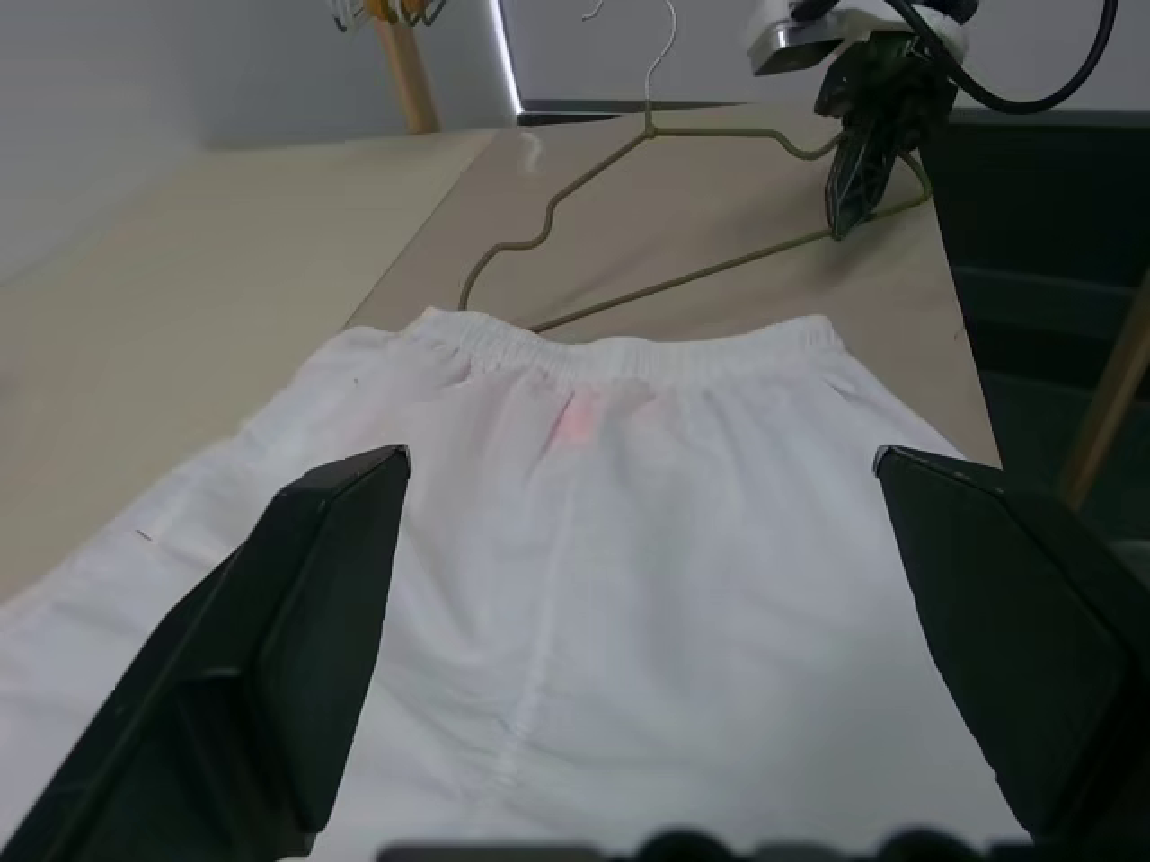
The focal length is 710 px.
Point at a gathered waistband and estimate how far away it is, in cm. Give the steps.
Location: (493, 342)
Edges: (439, 343), (836, 351)
Size in the image = √((836 − 439)² + (351 − 343)²) = 397 px
True size ≈ 21.2 cm
Distance = focal length × true size ÷ size in the image = 710 × 21.2 ÷ 397 = 37.9 cm
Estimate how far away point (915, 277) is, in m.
0.407
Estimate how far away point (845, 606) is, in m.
0.257
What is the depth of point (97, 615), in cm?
31.2
